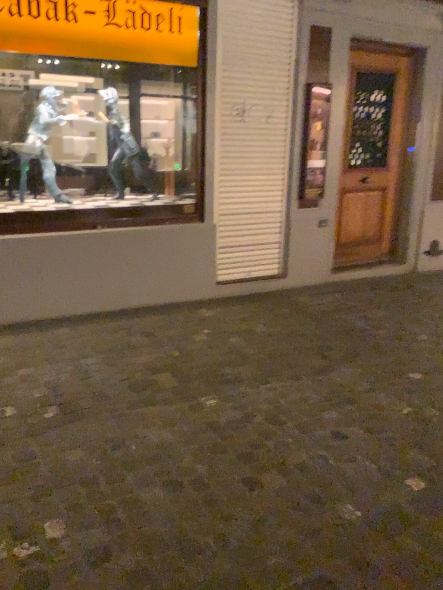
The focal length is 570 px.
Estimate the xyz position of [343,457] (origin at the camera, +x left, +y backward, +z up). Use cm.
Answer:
(-57, -270, -76)

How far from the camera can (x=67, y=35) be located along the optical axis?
3932mm

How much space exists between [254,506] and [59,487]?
80cm

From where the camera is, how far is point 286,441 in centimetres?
280

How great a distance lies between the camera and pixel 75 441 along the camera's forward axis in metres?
2.68

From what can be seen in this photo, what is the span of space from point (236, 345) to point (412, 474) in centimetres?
161

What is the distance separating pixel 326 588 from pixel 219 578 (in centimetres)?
35

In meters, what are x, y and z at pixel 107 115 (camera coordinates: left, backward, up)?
(0.92, -4.52, 1.44)

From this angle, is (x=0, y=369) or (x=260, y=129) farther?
(x=260, y=129)

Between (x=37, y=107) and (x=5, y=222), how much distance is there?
94 cm

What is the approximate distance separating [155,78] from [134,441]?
121 inches

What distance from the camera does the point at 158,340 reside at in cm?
396

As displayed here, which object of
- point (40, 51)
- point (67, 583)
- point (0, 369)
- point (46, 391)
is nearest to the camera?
point (67, 583)

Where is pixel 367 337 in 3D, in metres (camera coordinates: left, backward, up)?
(-1.07, -4.24, -0.32)

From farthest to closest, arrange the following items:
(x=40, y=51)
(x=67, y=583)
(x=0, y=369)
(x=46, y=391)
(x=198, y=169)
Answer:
(x=198, y=169) > (x=40, y=51) > (x=0, y=369) > (x=46, y=391) > (x=67, y=583)

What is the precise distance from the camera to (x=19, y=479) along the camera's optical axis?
7.83ft

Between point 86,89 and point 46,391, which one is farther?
point 86,89

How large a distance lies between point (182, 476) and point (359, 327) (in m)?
2.39

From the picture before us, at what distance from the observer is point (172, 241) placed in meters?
4.67

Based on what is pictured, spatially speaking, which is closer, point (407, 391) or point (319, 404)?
point (319, 404)

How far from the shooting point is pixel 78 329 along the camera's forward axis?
13.4 feet

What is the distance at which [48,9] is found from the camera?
3.82 meters

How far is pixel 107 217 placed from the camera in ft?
14.6
